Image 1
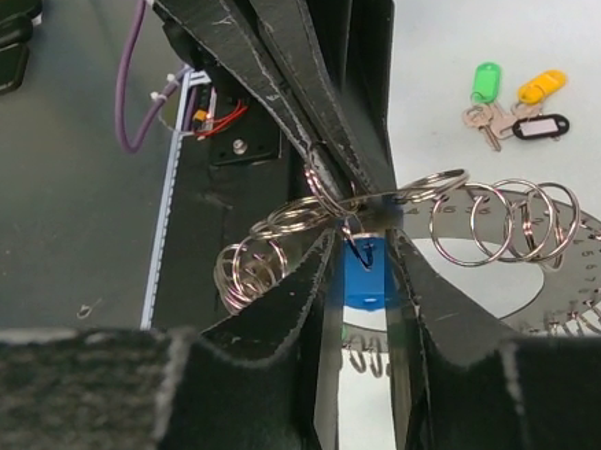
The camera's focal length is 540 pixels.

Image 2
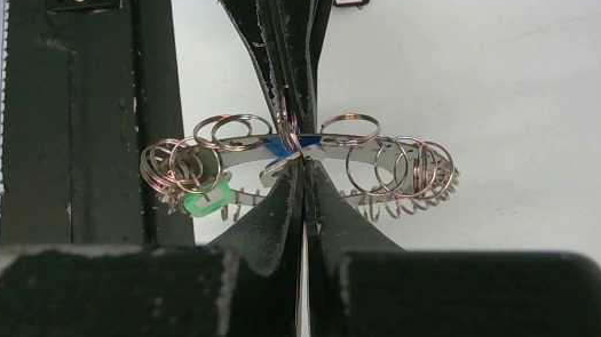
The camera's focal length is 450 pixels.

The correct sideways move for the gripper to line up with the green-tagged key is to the left.
